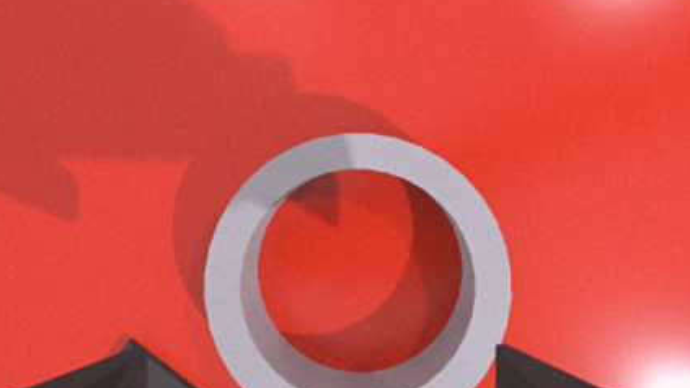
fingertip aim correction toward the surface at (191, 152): left: 5.4 centimetres / up: 5.5 centimetres
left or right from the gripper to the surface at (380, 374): right
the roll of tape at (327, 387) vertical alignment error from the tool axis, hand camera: down: 2.5 centimetres
